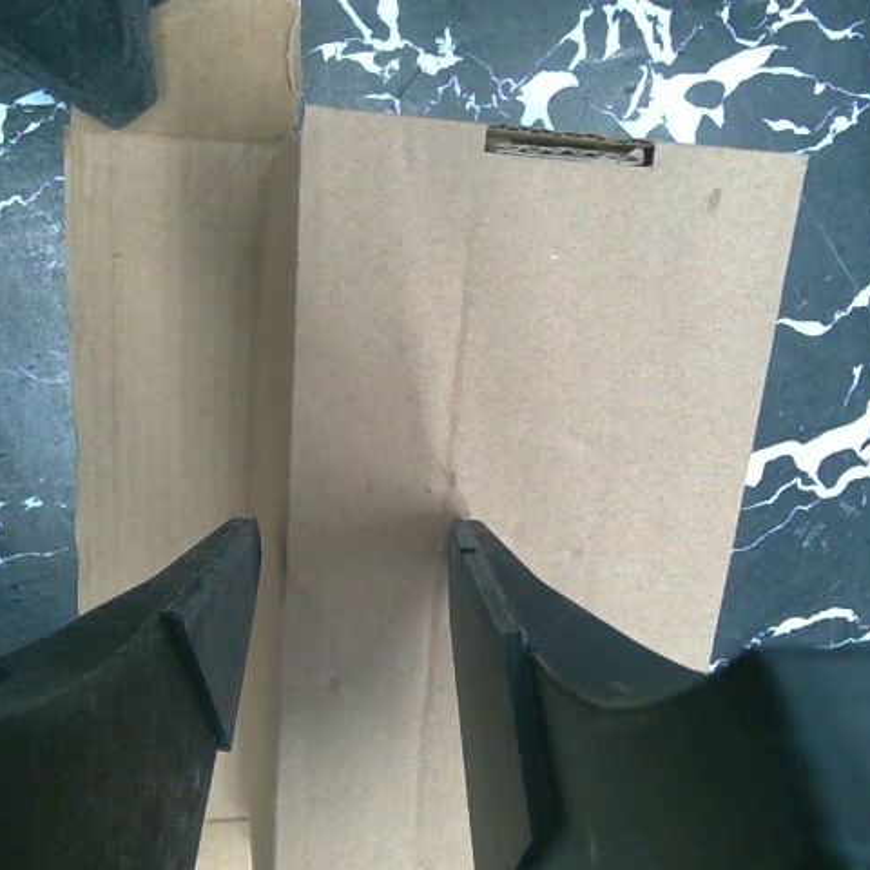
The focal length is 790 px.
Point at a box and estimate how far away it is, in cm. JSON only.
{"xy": [423, 318], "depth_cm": 13.8}
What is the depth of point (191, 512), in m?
0.192
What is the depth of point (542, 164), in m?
0.133
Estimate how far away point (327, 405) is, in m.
0.140
